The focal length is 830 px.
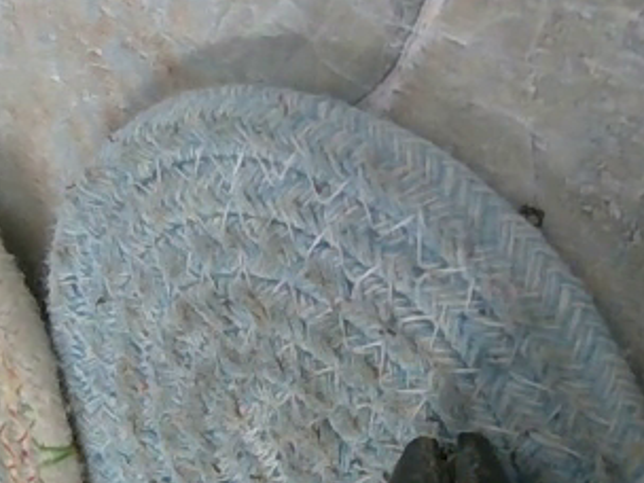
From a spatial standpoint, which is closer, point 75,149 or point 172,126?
point 172,126

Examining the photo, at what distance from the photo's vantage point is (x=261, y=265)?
0.350 ft

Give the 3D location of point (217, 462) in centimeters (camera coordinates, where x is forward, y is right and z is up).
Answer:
(12.6, -1.5, -3.2)

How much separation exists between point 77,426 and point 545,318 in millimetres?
98

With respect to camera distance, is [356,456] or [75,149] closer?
[356,456]

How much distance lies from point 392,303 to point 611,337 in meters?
0.025

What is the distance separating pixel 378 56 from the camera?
0.304ft

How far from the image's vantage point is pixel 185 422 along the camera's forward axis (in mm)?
128

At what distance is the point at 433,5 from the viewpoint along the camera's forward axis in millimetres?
86

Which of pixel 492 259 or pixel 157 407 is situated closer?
pixel 492 259

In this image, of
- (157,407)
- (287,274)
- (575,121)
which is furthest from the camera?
(157,407)

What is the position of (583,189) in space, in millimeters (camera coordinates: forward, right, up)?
(82, 27, 5)

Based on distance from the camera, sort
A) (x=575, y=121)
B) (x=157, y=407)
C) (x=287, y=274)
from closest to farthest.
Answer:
1. (x=575, y=121)
2. (x=287, y=274)
3. (x=157, y=407)

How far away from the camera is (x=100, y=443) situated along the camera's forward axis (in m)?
0.147

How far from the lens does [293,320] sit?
106 millimetres

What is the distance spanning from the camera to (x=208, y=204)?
0.361 ft

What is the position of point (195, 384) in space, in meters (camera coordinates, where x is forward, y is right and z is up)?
(0.124, -0.017, -0.020)

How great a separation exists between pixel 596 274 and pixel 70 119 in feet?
0.285

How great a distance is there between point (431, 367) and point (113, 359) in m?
0.061

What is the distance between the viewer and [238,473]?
0.124 m

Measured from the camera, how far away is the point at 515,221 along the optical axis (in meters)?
0.084

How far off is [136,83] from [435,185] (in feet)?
0.177
